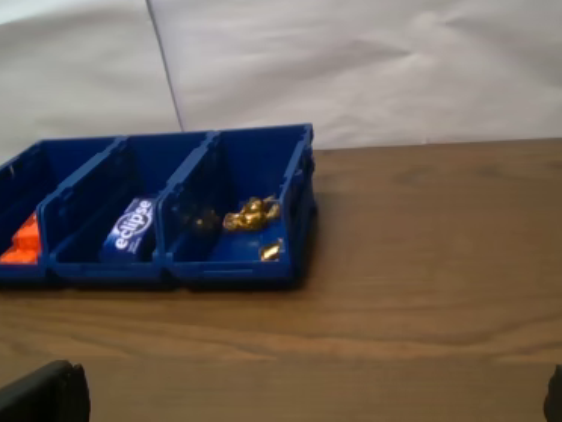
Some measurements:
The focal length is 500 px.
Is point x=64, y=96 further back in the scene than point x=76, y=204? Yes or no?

yes

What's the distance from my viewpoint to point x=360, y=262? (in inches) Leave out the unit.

15.8

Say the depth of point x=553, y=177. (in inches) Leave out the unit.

18.4

